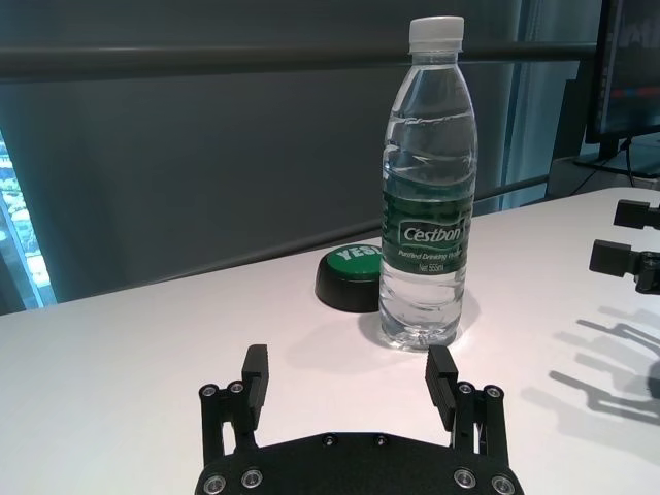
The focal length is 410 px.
**Question:** Locate the tabletop and estimate the distance from the camera (meters). If something is missing from the image, reply 'null'.
**Answer:** <124, 361>, 0.31 m

**Question:** distance from camera to point <285, 269>? Round it.
**Answer:** 0.44 m

**Question:** What is the direct line distance between point <435, 410> and point <30, 24>? Round it.
**Answer:** 0.81 m

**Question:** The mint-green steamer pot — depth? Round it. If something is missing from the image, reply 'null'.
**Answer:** null

